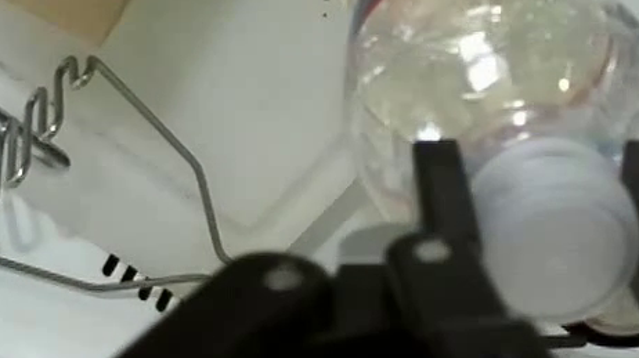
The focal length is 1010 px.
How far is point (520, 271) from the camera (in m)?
0.16
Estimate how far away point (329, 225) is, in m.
0.50
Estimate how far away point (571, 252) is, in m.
0.16
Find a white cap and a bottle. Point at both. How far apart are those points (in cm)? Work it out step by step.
White cap: pixel (558, 214), depth ≈ 15.5 cm
Bottle: pixel (502, 62), depth ≈ 18.8 cm
Difference across the image ≈ 2.5 cm
Depth difference = 18.8 - 15.5 = 3.3 cm
Total distance = sqrt(difference across the image^2 + depth difference^2) = sqrt(2.5^2 + 3.3^2) = 4.1 cm
